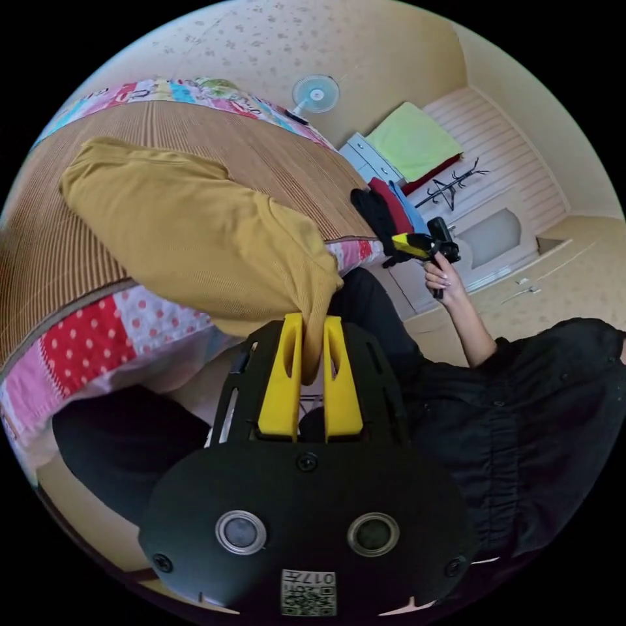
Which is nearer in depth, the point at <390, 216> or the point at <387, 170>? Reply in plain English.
In the depth comparison of the point at <390, 216> and the point at <387, 170>, the closer one is the point at <390, 216>.
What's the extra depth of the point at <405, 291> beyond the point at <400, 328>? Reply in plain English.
The difference in camera distance, the point at <405, 291> minus the point at <400, 328>, is 1.816 m.
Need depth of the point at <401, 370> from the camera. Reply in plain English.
The depth at the point at <401, 370> is 0.377 m.
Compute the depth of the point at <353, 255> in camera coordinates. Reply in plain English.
The camera sees the point at <353, 255> at a depth of 0.452 m.
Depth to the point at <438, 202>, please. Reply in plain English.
The point at <438, 202> has a depth from the camera of 1.627 m.
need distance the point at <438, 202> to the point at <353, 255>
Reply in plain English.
The point at <438, 202> and the point at <353, 255> are 2.165 m apart.
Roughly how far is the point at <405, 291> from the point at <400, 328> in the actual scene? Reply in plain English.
A straight line from the point at <405, 291> to the point at <400, 328> would be 2.098 m long.
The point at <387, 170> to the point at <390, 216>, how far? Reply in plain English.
The direct distance between the point at <387, 170> and the point at <390, 216> works out to 1.593 m.
